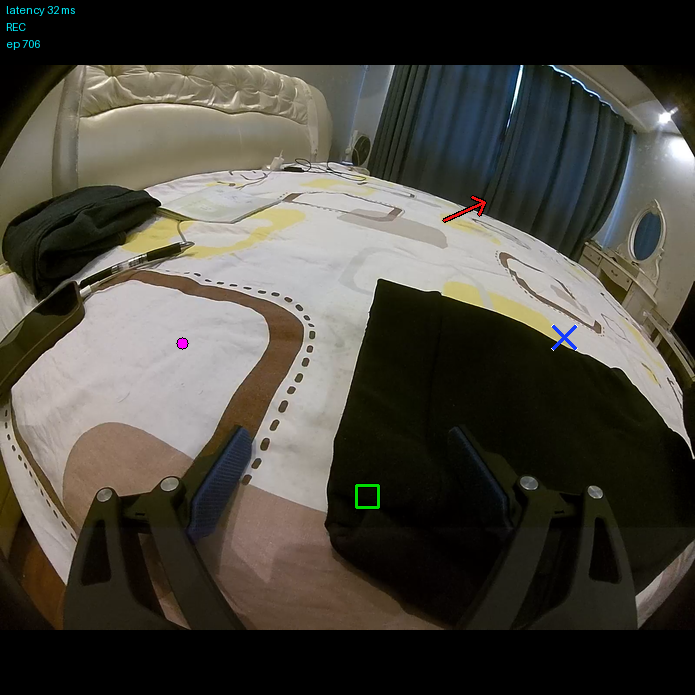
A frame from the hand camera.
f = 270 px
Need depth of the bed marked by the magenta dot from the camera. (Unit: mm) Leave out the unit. 142
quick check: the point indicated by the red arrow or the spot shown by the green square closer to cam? spot shown by the green square
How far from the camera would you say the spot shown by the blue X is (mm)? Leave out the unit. 274
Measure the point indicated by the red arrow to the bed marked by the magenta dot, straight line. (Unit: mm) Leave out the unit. 3113
